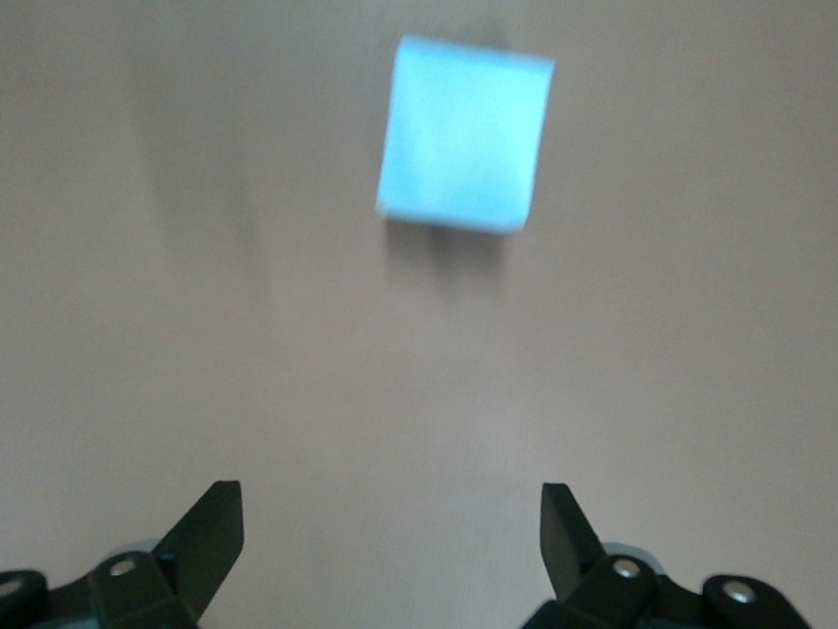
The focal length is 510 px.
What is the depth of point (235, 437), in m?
0.273
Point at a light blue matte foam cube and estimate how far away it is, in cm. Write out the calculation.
Location: (466, 104)
Endpoints: (387, 124), (537, 149)
Apparent span = √((537 - 387)² + (149 - 124)²) = 152 px
Actual span ≈ 5.9 cm
Depth = focal length · actual span / apparent span = 510 · 5.9 / 152 = 19.8 cm
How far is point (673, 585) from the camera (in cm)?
10.8
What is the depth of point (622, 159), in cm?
25.6
